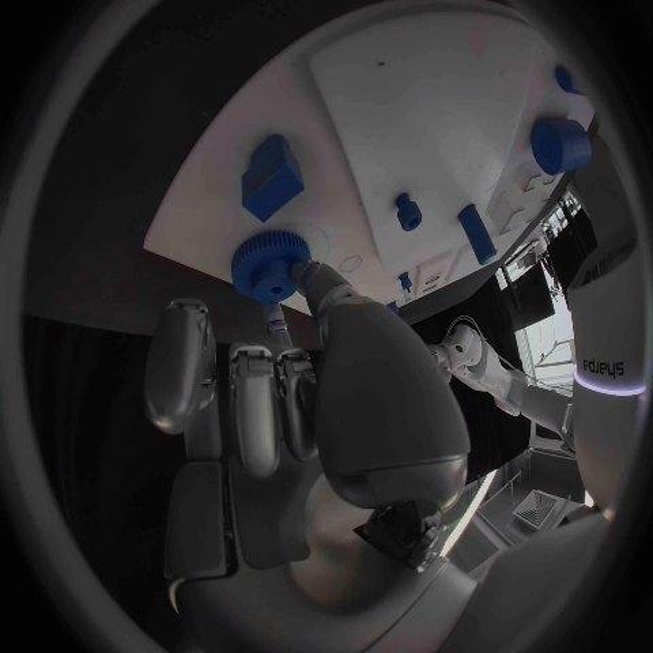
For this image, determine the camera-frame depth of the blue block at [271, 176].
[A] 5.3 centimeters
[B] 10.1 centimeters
A

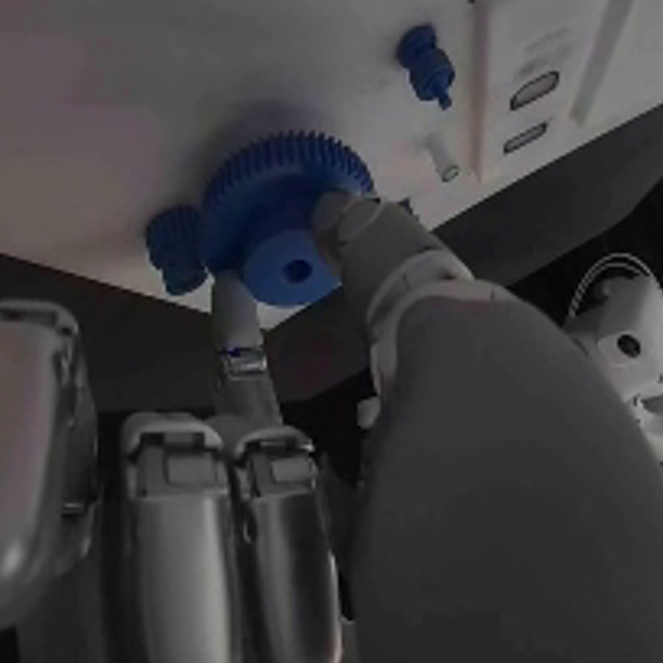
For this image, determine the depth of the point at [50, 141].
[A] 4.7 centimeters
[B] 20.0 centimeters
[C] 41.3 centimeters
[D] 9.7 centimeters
D

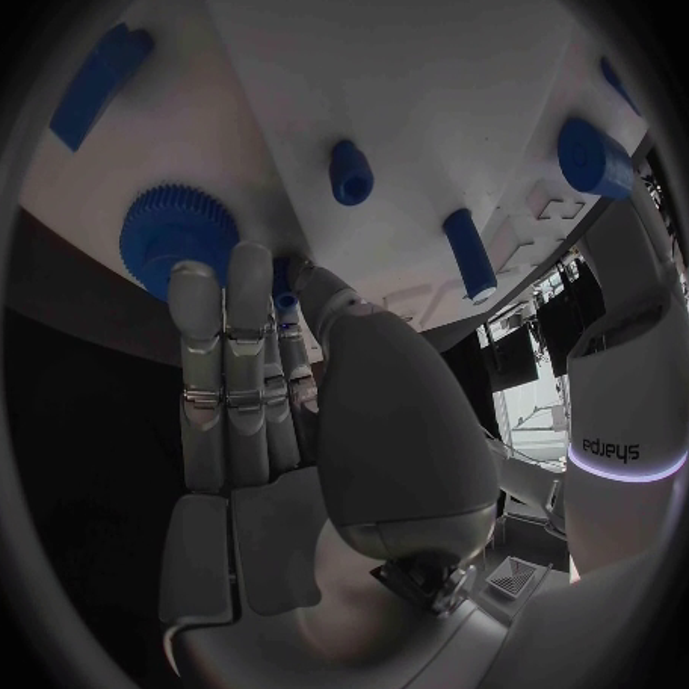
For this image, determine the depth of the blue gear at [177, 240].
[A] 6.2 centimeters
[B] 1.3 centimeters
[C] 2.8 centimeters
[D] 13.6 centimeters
A

